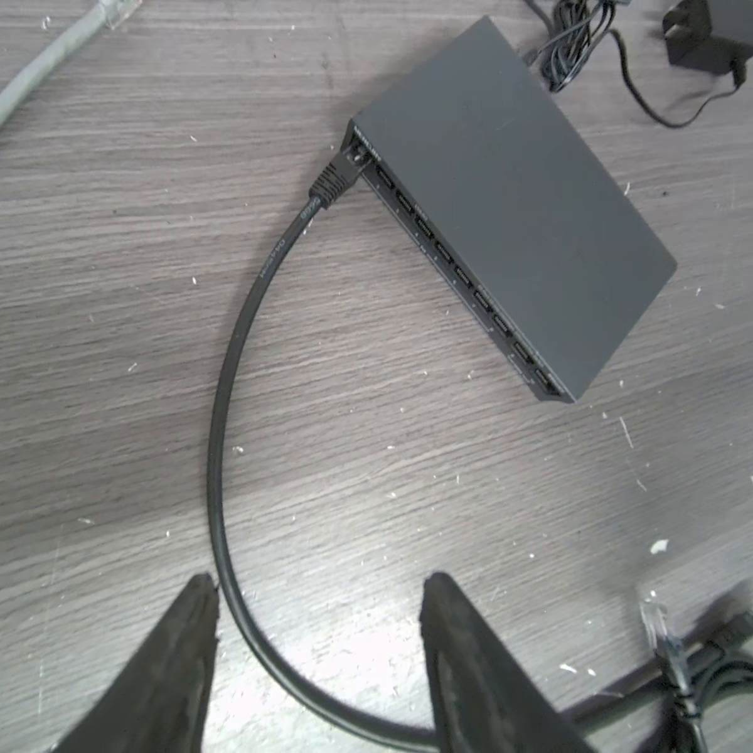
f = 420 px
**Question:** From the camera's view, is it false that the plug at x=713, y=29 is to the right of the gripper?
**Answer:** no

**Question:** Would moving the gripper right in the camera's view bring it closer to the plug?
**Answer:** yes

